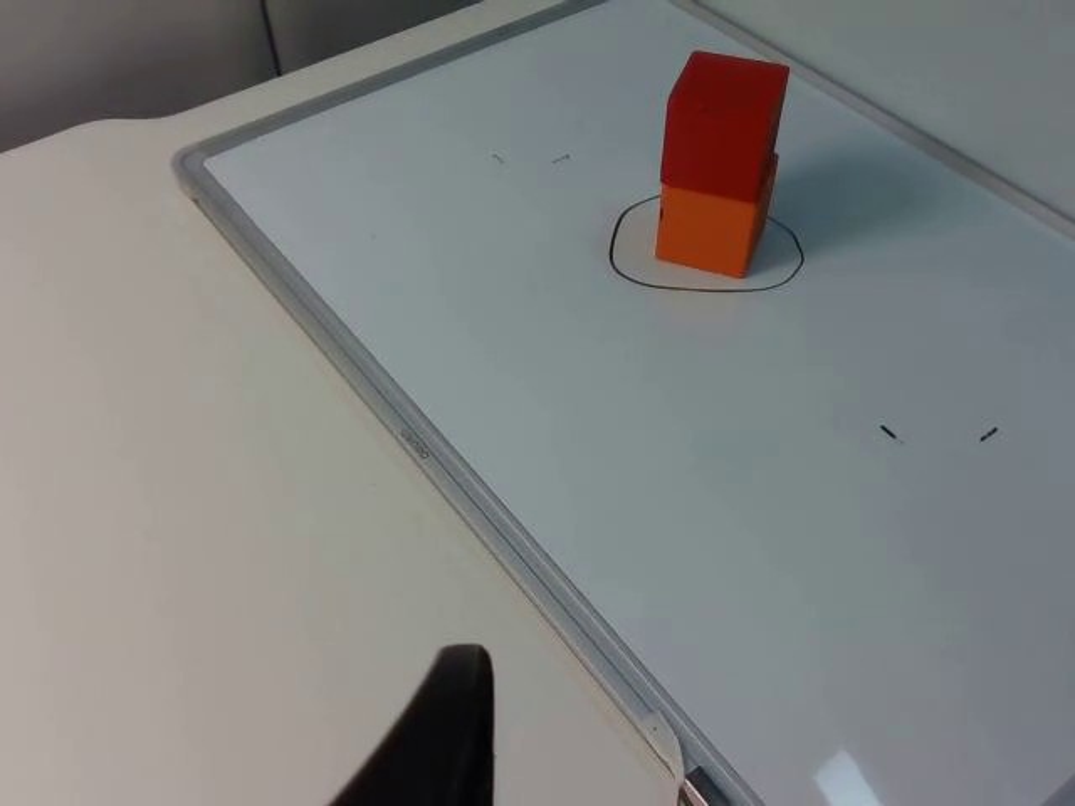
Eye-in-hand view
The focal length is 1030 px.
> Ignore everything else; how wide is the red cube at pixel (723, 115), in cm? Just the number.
5
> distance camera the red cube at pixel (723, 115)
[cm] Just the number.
50
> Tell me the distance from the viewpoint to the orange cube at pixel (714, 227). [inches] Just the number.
21
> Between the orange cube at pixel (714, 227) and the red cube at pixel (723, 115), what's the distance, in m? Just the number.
0.06
